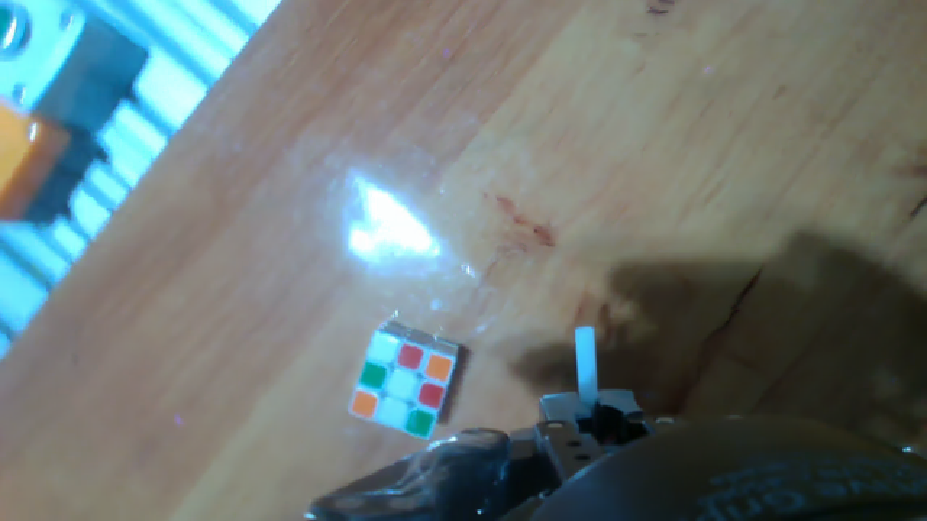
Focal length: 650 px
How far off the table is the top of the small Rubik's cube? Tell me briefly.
Its top is 2.2 inches up.
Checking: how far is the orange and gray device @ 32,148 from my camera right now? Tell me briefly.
Its depth is about 16.4 inches.
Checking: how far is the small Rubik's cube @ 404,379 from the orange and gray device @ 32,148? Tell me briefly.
They're about 10.9 inches apart.
